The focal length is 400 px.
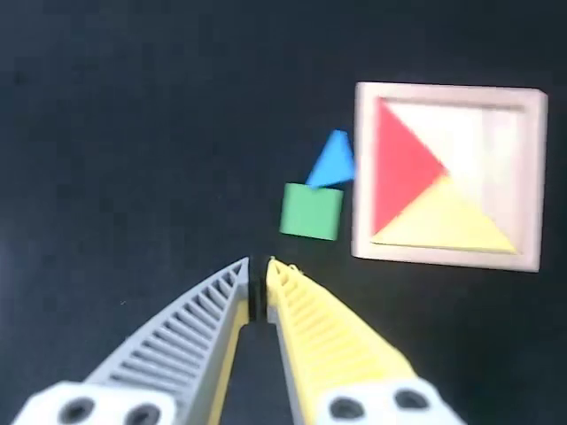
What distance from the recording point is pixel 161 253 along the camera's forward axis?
29.0 centimetres

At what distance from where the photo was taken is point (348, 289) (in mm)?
283

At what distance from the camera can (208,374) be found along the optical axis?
8.9 cm

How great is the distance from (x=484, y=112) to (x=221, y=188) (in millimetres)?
189

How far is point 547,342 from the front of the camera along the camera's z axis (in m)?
0.277

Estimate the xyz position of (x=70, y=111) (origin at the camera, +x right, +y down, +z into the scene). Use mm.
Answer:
(-148, -70, 294)

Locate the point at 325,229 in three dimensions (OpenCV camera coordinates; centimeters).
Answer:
(3.5, 1.5, 27.5)

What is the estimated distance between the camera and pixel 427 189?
28.0cm

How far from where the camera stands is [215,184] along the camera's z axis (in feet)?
0.948

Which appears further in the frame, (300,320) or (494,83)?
(494,83)

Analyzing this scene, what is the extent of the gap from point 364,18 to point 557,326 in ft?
0.827

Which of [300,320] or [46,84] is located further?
[46,84]

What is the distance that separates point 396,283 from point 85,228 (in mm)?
225

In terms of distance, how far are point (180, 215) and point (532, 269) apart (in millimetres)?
248

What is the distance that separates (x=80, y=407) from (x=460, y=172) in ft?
0.887

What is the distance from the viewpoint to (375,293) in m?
0.282

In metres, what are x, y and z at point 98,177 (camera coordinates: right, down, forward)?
(-0.127, -0.022, 0.293)

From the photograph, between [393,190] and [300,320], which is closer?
[300,320]

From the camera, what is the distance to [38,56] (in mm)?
295

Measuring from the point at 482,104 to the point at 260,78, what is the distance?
0.507ft

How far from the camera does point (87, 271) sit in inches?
11.50
